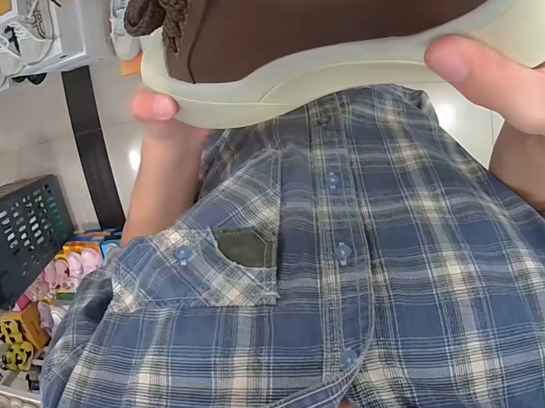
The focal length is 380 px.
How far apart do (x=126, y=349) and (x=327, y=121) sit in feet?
0.814

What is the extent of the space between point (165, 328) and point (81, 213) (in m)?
1.704

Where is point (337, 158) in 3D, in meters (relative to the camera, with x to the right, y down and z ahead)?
(0.053, -0.037, 0.304)

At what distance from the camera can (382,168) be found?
298 mm

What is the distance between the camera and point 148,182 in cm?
33.9

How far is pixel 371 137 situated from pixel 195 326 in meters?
0.219

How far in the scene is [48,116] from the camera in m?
1.519

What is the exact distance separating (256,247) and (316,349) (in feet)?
0.239

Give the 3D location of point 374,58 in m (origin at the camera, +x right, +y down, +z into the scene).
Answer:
(0.039, -0.055, 0.132)

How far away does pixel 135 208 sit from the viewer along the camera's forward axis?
0.363 meters

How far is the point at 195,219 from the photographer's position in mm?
273

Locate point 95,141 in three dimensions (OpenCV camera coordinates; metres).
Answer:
(-0.787, -0.261, 1.524)

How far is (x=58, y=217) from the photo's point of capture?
4.926 ft

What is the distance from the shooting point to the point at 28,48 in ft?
2.641

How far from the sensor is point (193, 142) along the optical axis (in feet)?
1.047

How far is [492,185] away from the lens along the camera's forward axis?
0.935 ft
